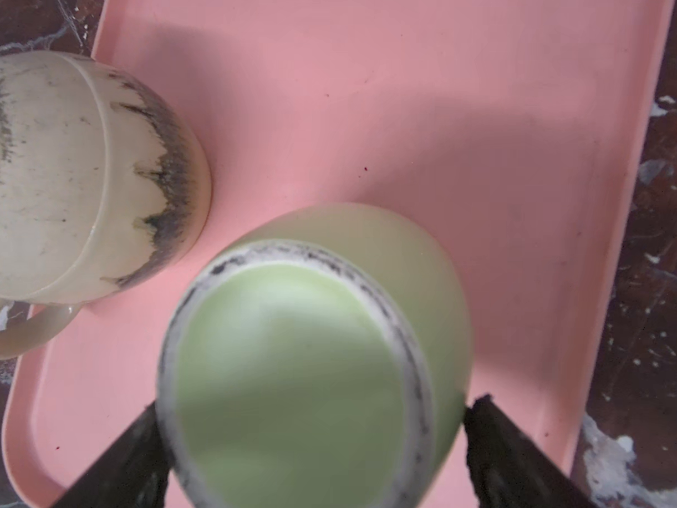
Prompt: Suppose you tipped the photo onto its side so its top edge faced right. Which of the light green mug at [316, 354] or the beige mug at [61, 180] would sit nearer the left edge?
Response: the light green mug

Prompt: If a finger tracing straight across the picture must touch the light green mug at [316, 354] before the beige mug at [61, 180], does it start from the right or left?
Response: right

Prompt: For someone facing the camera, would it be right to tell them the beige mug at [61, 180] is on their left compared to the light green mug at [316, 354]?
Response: no

